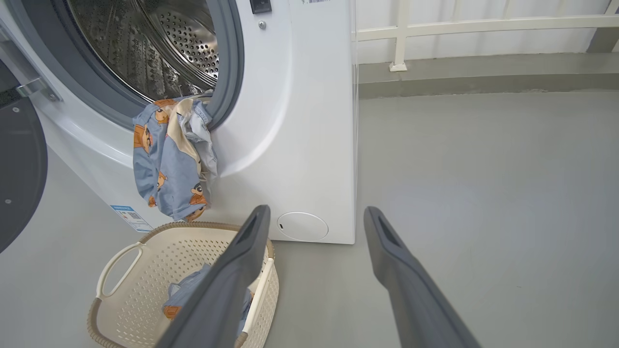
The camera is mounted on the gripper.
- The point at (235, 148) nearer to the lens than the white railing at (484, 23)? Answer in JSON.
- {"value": true}
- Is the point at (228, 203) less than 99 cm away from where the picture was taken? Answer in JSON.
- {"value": true}
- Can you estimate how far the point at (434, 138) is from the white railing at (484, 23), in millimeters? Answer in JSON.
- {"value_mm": 505}
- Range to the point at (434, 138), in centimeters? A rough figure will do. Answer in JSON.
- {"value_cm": 73}
